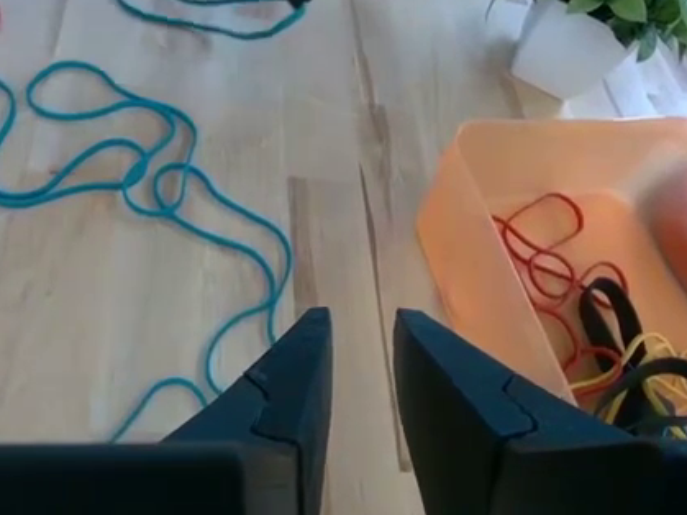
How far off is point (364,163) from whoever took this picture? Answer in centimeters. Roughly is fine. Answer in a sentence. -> The distance from the camera to point (364,163) is 32cm.
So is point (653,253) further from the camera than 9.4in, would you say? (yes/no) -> yes
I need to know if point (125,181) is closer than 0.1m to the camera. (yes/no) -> no
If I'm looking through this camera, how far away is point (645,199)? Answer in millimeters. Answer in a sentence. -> From where the picture was taken, point (645,199) is about 365mm away.
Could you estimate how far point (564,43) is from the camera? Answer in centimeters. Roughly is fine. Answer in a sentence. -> Relative to the camera, point (564,43) sits at a depth of 36cm.
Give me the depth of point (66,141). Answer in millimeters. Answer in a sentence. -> Point (66,141) has a depth from the camera of 263mm.
